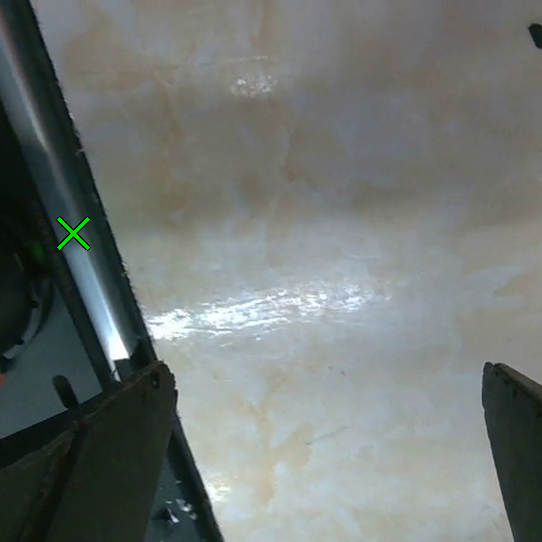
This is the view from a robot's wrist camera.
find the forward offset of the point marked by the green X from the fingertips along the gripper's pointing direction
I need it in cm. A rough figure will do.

5 centimeters

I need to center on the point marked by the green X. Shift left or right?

Left

